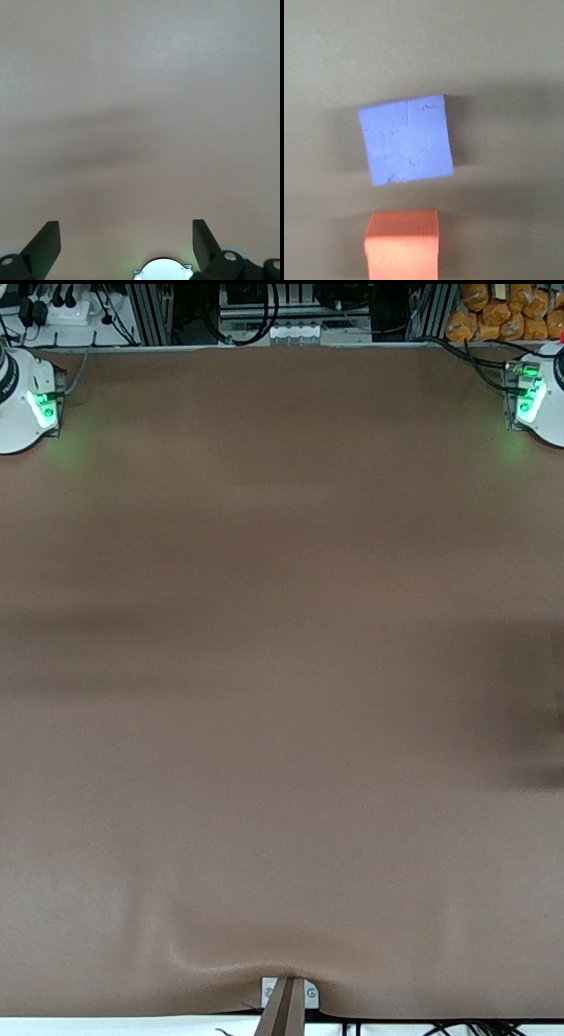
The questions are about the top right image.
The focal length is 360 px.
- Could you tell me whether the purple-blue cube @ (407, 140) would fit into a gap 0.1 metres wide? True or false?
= true
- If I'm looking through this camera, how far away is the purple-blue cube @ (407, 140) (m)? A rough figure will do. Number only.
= 0.26
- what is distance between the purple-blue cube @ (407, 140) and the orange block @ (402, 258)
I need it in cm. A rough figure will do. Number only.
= 10
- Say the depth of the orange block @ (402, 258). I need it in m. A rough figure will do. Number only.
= 0.29
